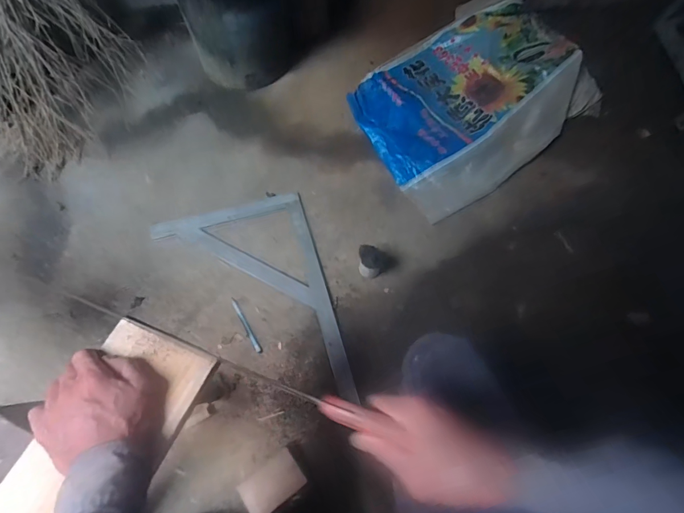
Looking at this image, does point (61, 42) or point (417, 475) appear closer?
point (417, 475)

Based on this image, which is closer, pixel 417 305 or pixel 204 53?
pixel 417 305

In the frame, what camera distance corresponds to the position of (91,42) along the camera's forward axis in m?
0.991

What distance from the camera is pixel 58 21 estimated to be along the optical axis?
0.961 m

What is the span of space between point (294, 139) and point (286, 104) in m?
0.143

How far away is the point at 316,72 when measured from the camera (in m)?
1.247

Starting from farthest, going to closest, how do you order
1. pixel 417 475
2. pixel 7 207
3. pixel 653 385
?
pixel 7 207
pixel 653 385
pixel 417 475

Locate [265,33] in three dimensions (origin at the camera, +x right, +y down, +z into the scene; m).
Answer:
(-0.219, -0.639, 1.096)

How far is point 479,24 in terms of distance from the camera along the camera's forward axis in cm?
128.3

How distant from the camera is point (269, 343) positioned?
92.6 cm

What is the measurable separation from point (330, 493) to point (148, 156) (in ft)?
3.181

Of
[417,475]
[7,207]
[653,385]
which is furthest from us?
[7,207]

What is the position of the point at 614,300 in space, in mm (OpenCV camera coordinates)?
(704, 114, 992)

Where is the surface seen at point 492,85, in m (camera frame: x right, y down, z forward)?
(0.469, -0.531, 1.182)

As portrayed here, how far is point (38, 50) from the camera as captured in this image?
96.7 cm

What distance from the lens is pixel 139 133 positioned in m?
1.103

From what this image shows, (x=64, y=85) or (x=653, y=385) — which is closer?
(x=653, y=385)

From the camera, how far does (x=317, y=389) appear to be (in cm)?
89.9

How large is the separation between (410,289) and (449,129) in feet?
1.692

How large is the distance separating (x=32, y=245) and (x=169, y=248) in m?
0.345

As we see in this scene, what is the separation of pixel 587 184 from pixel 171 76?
4.546 feet

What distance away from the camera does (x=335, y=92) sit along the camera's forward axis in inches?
47.35
